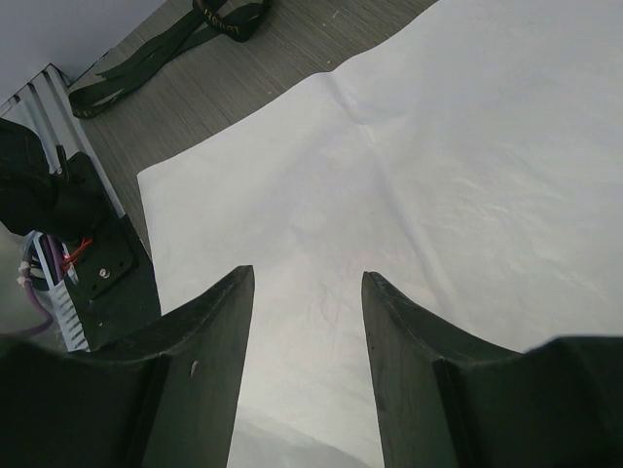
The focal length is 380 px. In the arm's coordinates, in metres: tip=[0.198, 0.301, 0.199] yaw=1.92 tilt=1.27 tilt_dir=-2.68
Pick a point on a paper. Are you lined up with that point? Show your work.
Paper: at (449, 165)
Where the gripper would land if lowered vertically: (379, 334)
Error right in the picture ~ 0.069 m
Error up in the picture ~ 0.141 m
Picture right, in the arm's axes = (cos(yaw), sin(yaw)) = (cos(1.92), sin(1.92)) = (-0.342, 0.940)
Picture up, in the arm's axes = (-sin(yaw), cos(yaw)) = (-0.940, -0.342)
Move = error right * picture right + error up * picture up = 0.069 * (-0.342, 0.940) + 0.141 * (-0.940, -0.342) = (-0.156, 0.017) m
Goal = tip + move = (0.198, 0.301) + (-0.156, 0.017) = (0.042, 0.318) m
Length of the move = sqrt((-0.156)**2 + 0.017**2) = 0.157 m
Lined up (within 0.02 m)? 0.157 >= 0.02, so no
